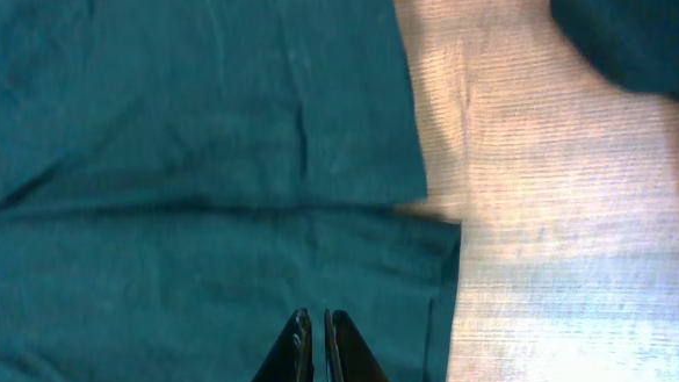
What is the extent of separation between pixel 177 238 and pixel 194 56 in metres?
0.095

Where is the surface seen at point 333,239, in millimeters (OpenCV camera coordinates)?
(-3, 24, 184)

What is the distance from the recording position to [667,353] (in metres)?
0.166

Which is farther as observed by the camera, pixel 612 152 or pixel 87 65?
pixel 87 65

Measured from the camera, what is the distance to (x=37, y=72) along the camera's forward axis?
20.3 cm

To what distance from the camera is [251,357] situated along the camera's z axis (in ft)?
0.651

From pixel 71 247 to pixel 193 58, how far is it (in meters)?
0.128

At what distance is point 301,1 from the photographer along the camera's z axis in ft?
0.586

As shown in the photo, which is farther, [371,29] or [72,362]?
[72,362]

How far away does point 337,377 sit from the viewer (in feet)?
0.204

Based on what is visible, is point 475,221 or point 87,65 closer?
point 475,221

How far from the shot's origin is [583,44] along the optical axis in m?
0.152

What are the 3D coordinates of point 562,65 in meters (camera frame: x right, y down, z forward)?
(0.096, -0.054, 0.164)

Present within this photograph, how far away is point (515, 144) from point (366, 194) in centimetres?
7.0

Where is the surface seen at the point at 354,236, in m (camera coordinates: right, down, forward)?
(0.007, 0.022, 0.182)

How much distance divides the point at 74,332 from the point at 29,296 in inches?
1.40

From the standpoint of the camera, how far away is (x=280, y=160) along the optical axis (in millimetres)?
186

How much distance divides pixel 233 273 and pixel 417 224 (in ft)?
0.317

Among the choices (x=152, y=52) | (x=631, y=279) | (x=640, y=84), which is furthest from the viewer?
(x=152, y=52)

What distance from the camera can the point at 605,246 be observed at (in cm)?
16.7

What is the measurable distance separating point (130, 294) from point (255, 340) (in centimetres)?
7.5

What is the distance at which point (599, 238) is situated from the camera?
16.7cm

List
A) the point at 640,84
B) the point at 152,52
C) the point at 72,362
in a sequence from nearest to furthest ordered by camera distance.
1. the point at 640,84
2. the point at 152,52
3. the point at 72,362
